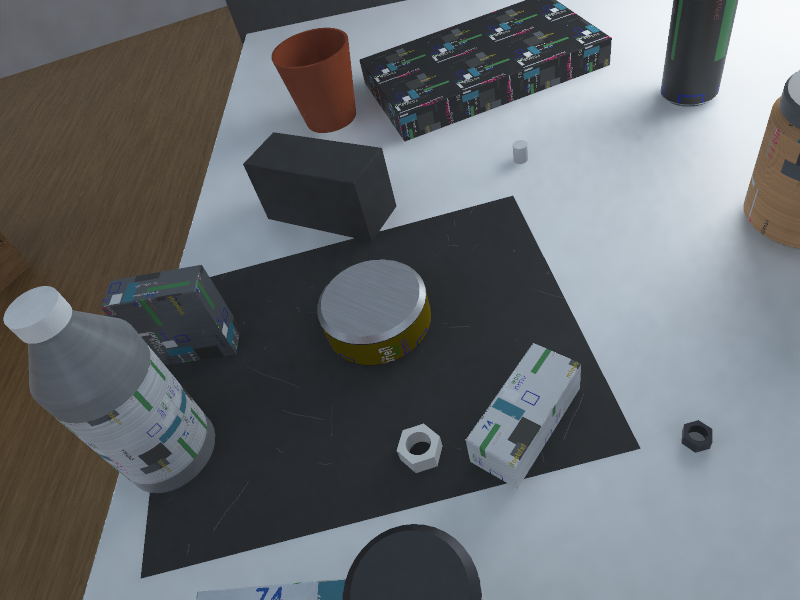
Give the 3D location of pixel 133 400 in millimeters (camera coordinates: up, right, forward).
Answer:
(-60, -158, 364)

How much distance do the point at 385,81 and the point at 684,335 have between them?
423 millimetres

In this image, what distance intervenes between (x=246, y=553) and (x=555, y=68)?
21.74 inches

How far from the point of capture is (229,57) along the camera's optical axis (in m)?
2.945

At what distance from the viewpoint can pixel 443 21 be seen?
0.818m

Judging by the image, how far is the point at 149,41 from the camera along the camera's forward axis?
128.34 inches

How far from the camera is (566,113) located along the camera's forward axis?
63.1 centimetres

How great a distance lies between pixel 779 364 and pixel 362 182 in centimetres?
33.6

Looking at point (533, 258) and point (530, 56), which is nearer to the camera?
point (533, 258)

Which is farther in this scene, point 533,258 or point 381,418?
point 533,258

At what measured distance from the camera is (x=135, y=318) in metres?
0.460

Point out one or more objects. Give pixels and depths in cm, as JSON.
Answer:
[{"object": "cup", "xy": [319, 81], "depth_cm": 63.6}, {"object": "box", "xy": [322, 184], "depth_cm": 52.7}]

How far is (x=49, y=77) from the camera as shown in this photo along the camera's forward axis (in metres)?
3.197

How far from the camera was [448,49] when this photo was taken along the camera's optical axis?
69.9cm

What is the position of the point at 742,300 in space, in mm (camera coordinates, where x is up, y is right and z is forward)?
(0, 247, 442)

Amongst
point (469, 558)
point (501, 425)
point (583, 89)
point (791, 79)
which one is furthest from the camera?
point (583, 89)

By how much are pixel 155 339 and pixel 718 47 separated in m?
0.549

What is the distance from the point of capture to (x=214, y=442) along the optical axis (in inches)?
17.57
